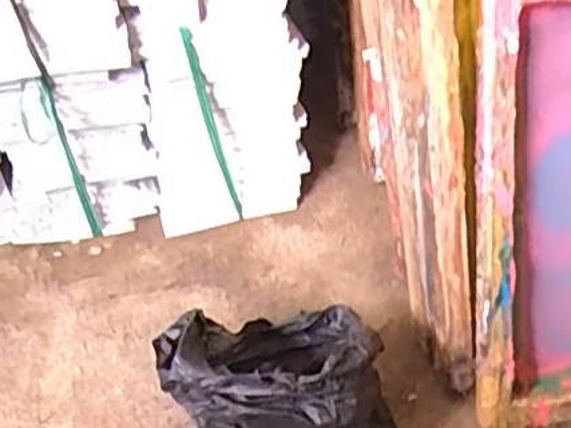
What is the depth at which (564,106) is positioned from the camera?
0.63 metres

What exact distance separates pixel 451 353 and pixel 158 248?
33.9cm

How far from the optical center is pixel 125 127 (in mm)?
788

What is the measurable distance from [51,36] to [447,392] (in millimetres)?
469

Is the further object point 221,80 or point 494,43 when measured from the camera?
point 221,80

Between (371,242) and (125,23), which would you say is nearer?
(125,23)

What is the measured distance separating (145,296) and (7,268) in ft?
0.50

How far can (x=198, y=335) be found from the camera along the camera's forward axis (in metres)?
0.64

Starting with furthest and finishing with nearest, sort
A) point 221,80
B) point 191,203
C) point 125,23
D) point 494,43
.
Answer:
point 191,203
point 221,80
point 125,23
point 494,43

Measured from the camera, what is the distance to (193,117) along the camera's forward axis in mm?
799

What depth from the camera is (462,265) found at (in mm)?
655

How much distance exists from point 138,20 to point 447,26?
0.28 m

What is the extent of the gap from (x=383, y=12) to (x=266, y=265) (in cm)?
30.1

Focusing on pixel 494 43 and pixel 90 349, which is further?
pixel 90 349

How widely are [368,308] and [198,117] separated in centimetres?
26.2

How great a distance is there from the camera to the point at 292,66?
777 millimetres

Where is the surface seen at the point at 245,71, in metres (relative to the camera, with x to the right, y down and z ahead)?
(-0.038, -0.140, 0.772)

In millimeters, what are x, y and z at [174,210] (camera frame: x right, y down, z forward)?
(-121, -3, 868)

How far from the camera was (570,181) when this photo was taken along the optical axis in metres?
0.66

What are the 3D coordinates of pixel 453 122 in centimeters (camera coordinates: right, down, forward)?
(13.4, -7.3, 60.8)

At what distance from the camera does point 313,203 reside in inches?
35.17

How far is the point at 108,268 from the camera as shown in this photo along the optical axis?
0.83 meters

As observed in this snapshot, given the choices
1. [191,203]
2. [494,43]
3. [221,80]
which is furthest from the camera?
[191,203]
